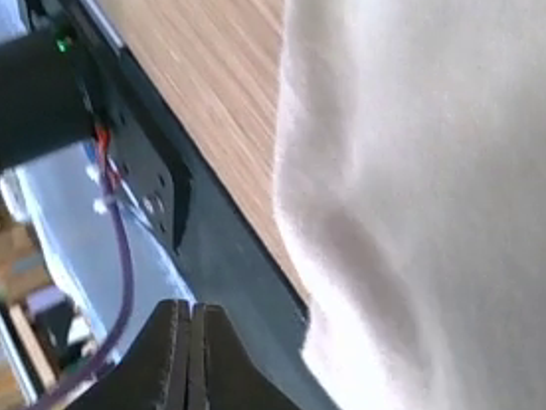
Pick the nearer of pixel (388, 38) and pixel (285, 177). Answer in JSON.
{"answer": "pixel (388, 38)"}
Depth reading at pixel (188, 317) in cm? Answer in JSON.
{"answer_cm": 13.0}
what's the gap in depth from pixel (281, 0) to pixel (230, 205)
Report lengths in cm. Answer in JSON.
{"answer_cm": 9.9}
